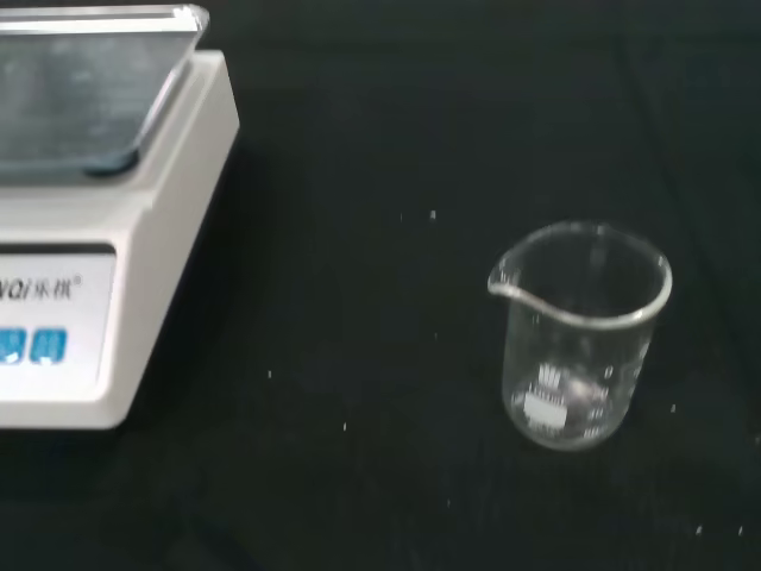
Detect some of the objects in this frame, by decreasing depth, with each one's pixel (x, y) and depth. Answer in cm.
white digital scale: [117, 135], 32.5 cm
clear glass beaker: [586, 297], 27.9 cm

